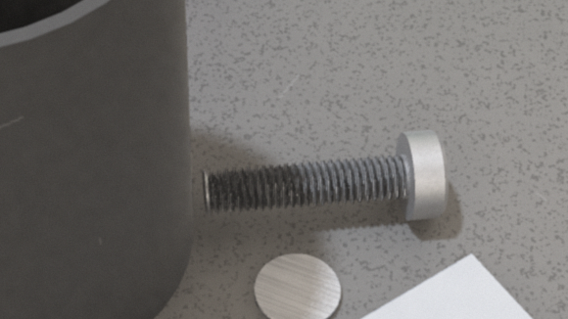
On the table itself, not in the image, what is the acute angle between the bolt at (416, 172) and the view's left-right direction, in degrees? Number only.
7

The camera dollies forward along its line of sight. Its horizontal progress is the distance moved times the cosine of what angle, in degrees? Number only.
51

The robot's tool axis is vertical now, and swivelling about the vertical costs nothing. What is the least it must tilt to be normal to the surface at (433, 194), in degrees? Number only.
63

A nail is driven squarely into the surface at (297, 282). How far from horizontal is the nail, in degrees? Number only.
90

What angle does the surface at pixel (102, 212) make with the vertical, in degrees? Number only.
0

